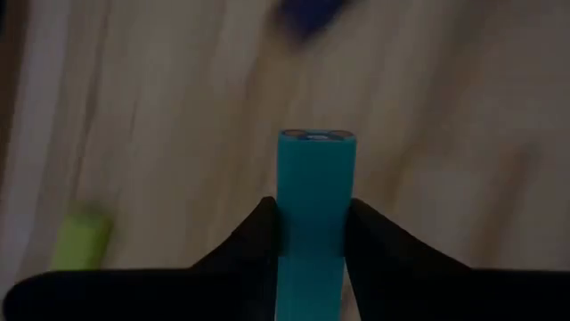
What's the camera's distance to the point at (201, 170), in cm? 17.2 cm
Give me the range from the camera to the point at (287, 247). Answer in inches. 3.7 in
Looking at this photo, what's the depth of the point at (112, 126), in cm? 17.5 cm
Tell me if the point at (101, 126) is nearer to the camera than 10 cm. No
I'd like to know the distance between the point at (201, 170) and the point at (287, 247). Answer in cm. 9.7 cm
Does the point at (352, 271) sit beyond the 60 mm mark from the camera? Yes
